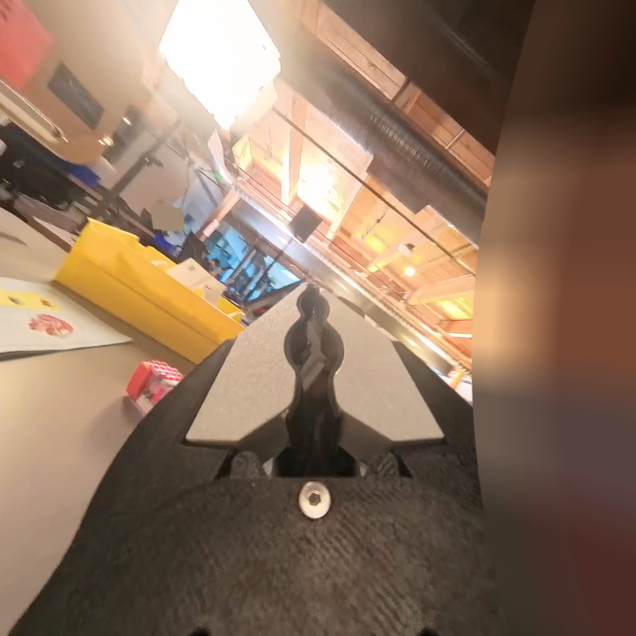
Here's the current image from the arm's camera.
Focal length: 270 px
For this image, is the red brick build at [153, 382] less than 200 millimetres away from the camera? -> No
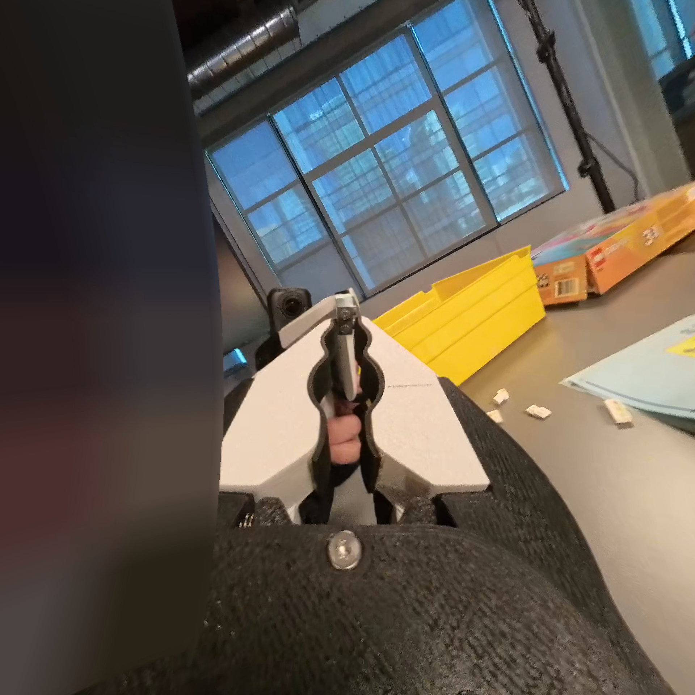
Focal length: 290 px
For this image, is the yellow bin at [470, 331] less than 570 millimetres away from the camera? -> Yes
